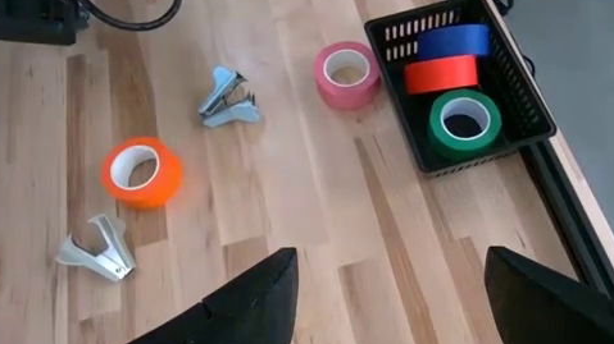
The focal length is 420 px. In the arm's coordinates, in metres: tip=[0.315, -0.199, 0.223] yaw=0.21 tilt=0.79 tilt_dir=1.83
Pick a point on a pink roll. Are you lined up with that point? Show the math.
Pink roll: at (348, 73)
Spot straight below the gripper: (385, 342)
Error right in the picture ≈ -0.031 m
Error up in the picture ≈ 0.251 m
Picture right, in the arm's axes = (cos(yaw), sin(yaw)) = (cos(0.21), sin(0.21)) = (0.978, 0.208)
Picture up, in the arm's axes = (-sin(yaw), cos(yaw)) = (-0.208, 0.978)
Move = error right · picture right + error up · picture up = -0.031 · (0.978, 0.208) + 0.251 · (-0.208, 0.978) = (-0.083, 0.239) m
Target = tip + move = (0.315, -0.199) + (-0.083, 0.239) = (0.232, 0.040) m
Length of the move = √((-0.083)² + 0.239²) = 0.253 m
Lined up (within 0.02 m)? 0.253 ≥ 0.02, so no
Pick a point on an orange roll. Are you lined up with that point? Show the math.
Orange roll: at (144, 172)
Spot straight below the gripper: (385, 342)
Error right in the picture ≈ -0.219 m
Error up in the picture ≈ 0.147 m
Picture right, in the arm's axes = (cos(yaw), sin(yaw)) = (cos(0.21), sin(0.21)) = (0.978, 0.208)
Picture up, in the arm's axes = (-sin(yaw), cos(yaw)) = (-0.208, 0.978)
Move = error right · picture right + error up · picture up = -0.219 · (0.978, 0.208) + 0.147 · (-0.208, 0.978) = (-0.245, 0.098) m
Target = tip + move = (0.315, -0.199) + (-0.245, 0.098) = (0.070, -0.101) m
Length of the move = √((-0.245)² + 0.098²) = 0.264 m
Lined up (within 0.02 m)? 0.264 ≥ 0.02, so no
